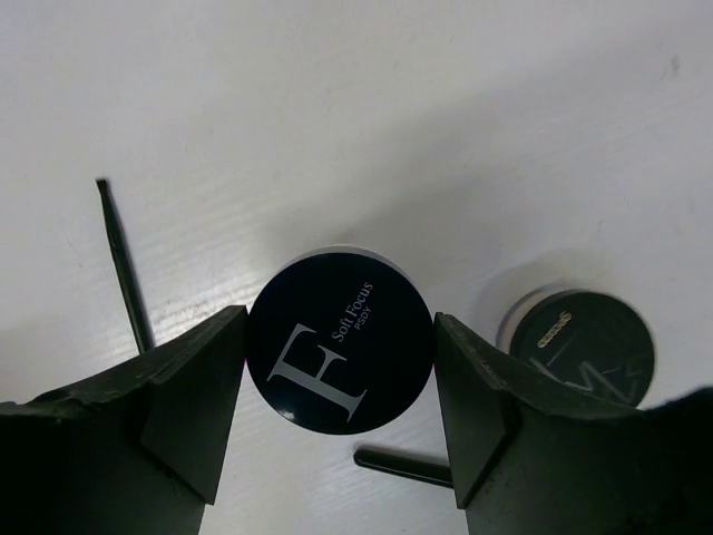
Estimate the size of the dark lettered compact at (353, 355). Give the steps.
True size ~ 6.0 cm
Edge pixels: (274, 276), (406, 408)
Size in the image = sqrt((406 - 274)**2 + (408 - 276)**2) = 187 px
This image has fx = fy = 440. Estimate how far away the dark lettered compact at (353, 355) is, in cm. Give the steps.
Depth = focal length * true size / size in the image = 440 * 6.0 / 187 = 14.1 cm
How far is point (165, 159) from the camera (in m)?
0.205
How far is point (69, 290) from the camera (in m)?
0.208
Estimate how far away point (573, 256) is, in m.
0.211
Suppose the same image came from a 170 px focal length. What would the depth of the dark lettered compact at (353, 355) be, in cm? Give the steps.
Depth = focal length * true size / size in the image = 170 * 6.0 / 187 = 5.5 cm
